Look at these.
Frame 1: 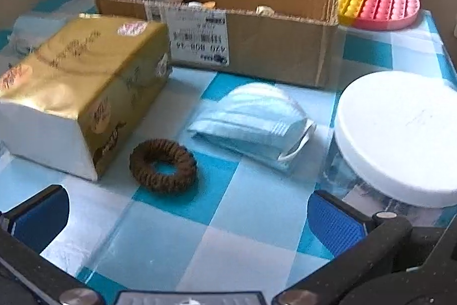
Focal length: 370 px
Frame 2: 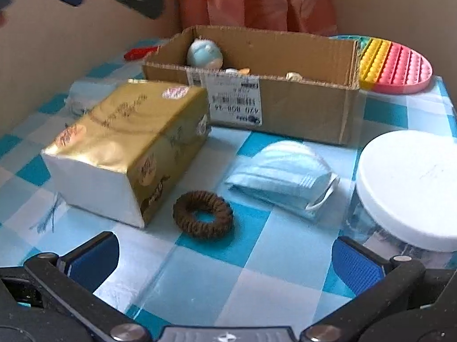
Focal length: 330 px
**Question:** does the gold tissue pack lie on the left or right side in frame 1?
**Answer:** left

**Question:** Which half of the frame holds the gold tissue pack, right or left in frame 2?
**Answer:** left

